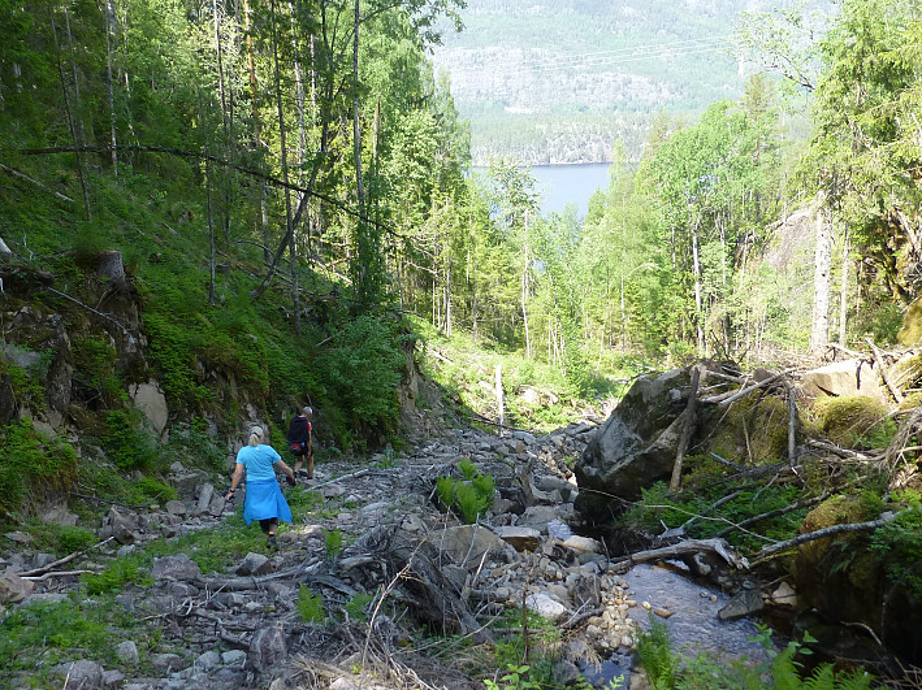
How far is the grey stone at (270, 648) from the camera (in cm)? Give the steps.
Endpoints: (268, 624), (268, 674)
Physical span ≈ 36.4 cm
Span in the image = 674 - 624 = 50 px
Focal length ≈ 620 px
Depth = focal length * physical span / span in the image = 620 * 36.4 / 50 = 451.4 cm
